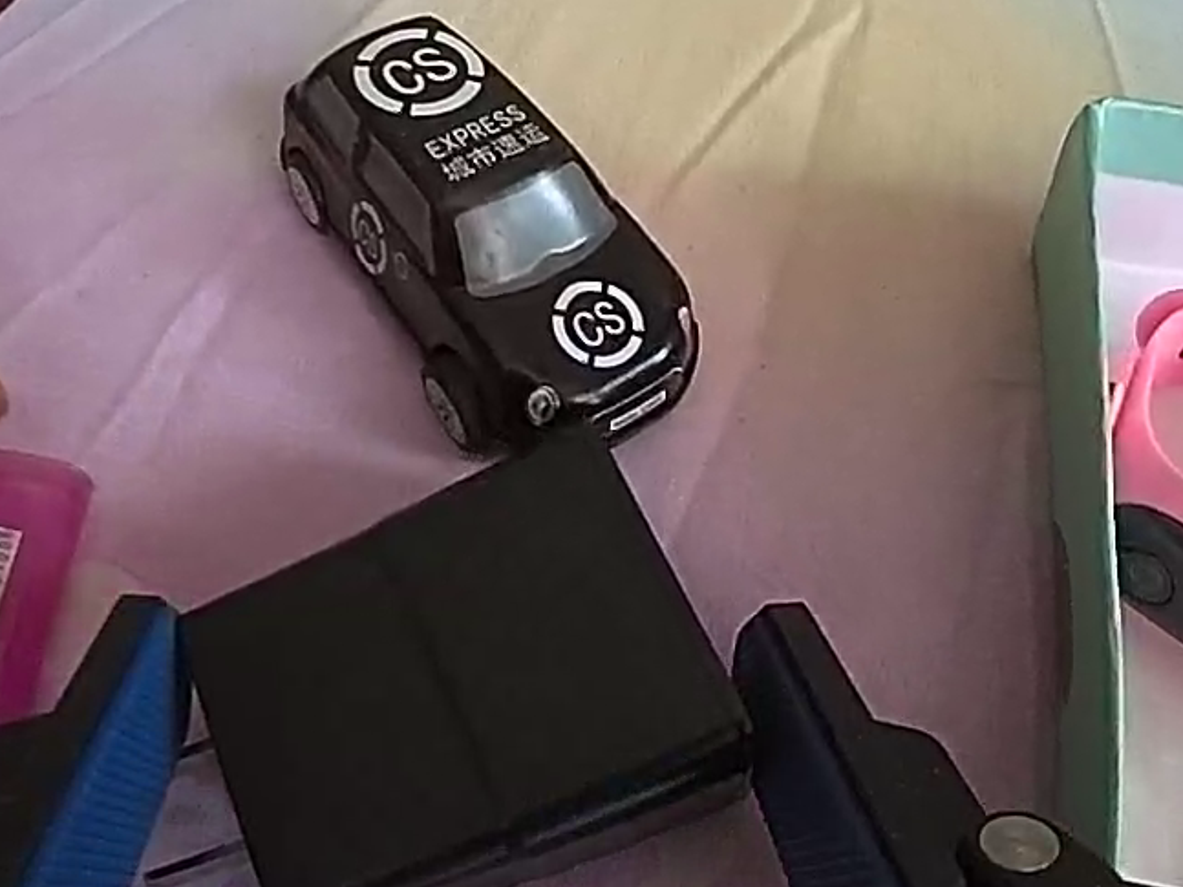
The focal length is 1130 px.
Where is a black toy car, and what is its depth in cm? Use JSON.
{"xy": [545, 309], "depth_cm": 13.9}
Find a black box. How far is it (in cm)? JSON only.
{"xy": [476, 697], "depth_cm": 10.3}
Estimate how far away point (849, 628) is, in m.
0.128
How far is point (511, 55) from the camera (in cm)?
19.0
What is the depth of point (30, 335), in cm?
16.3
